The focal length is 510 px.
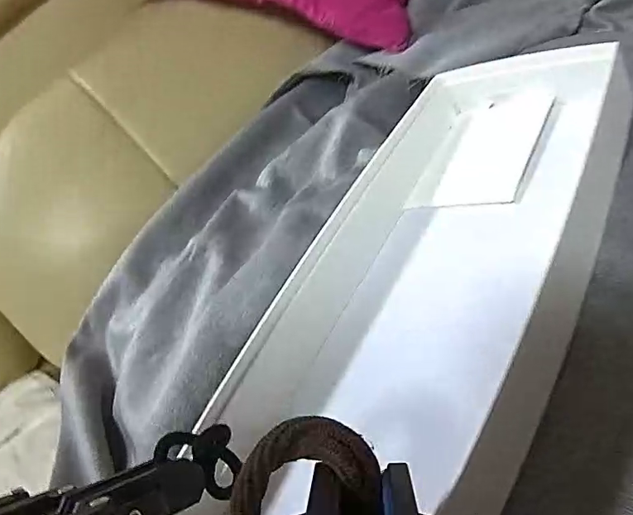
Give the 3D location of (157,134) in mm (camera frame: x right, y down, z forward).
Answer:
(-158, -126, 483)

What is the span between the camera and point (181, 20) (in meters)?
0.514

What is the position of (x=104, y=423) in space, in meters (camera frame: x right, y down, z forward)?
(-0.170, 0.125, 0.363)

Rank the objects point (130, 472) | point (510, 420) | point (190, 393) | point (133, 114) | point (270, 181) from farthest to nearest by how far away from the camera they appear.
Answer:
point (133, 114) > point (270, 181) > point (190, 393) > point (130, 472) > point (510, 420)

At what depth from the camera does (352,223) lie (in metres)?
0.286

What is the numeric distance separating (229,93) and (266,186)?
0.130m

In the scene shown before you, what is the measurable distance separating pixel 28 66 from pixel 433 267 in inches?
22.94

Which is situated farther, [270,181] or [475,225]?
[270,181]

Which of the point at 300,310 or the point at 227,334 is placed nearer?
the point at 300,310

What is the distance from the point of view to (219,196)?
0.464 m

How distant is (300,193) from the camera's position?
0.423 meters

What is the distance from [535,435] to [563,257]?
0.067m

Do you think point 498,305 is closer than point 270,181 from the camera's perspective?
Yes

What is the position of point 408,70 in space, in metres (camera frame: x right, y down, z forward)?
(0.078, -0.168, 0.426)

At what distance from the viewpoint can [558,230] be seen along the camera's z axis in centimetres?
17.4

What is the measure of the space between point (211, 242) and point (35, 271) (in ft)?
0.712

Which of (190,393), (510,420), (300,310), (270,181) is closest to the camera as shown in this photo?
(510,420)

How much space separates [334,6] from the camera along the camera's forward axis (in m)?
0.446

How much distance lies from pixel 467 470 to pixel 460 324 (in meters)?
0.095

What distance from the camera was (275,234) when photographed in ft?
1.193

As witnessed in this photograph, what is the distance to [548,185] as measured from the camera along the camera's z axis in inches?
9.81

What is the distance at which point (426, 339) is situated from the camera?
0.227 metres

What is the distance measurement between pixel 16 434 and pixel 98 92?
365mm
